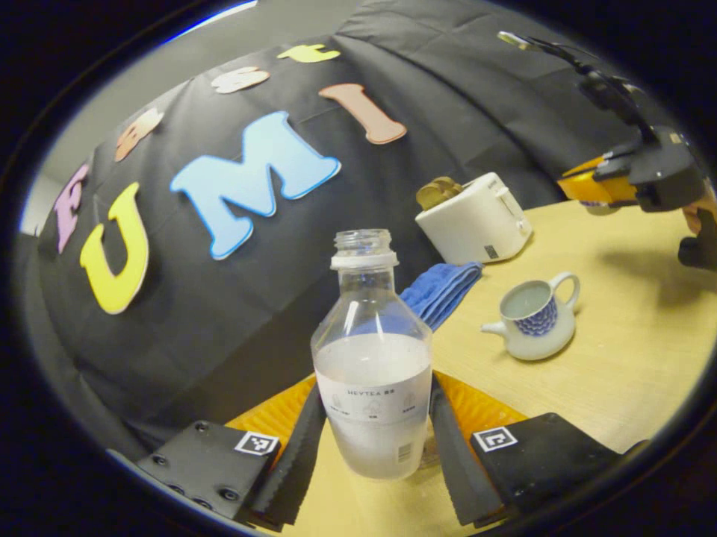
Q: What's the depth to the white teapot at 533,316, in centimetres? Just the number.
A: 16.8
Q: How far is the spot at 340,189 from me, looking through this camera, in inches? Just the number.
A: 20.0
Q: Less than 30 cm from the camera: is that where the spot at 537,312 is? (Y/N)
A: Y.
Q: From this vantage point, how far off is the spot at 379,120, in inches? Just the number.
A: 20.3
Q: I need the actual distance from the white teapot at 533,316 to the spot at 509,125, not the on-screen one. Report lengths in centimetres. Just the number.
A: 58.2
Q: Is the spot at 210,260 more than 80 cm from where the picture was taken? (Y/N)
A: N.
